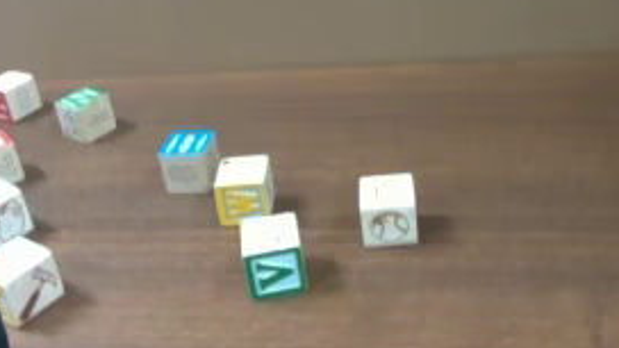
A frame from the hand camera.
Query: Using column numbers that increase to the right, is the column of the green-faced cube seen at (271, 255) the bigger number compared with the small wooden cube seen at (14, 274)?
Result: Yes.
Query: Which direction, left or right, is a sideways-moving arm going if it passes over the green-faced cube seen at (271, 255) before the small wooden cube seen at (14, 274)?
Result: Left.
